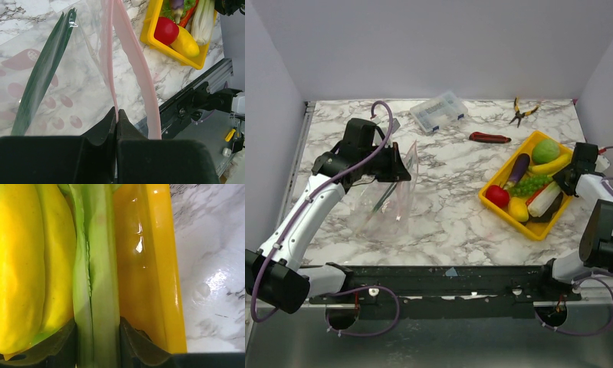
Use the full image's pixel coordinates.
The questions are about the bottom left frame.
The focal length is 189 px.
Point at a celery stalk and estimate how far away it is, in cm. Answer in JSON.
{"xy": [98, 252], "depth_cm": 10.8}
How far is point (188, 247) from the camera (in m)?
0.158
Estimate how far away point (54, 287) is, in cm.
14.3
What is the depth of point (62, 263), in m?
0.137
